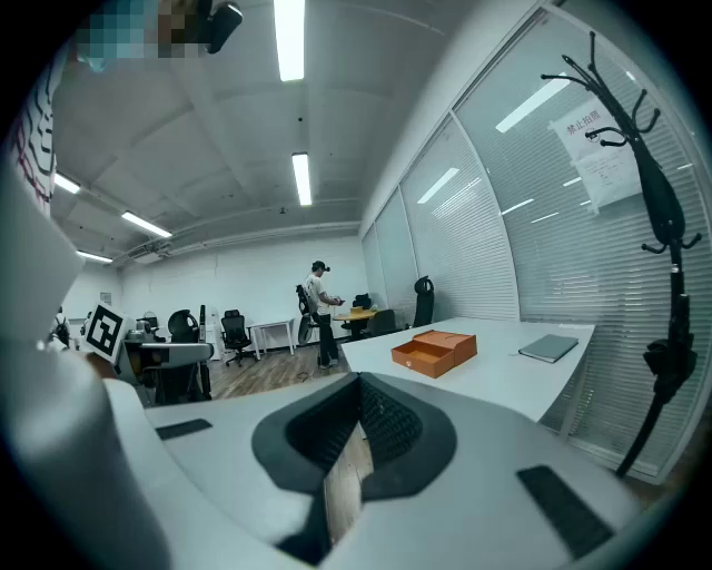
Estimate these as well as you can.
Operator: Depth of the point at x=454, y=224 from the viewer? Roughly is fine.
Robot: 122 cm
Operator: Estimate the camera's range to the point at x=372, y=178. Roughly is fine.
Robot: 277 cm
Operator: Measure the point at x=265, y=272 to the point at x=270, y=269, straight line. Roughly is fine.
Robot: 16 cm
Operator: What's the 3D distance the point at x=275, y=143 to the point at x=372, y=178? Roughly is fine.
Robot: 182 cm
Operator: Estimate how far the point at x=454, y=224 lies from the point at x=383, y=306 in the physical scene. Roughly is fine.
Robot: 219 cm
